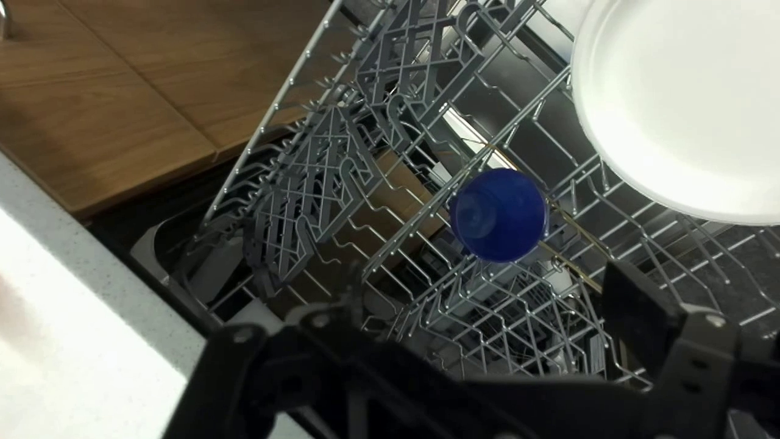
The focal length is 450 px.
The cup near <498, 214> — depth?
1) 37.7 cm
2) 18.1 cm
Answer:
1
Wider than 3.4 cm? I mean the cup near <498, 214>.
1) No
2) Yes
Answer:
2
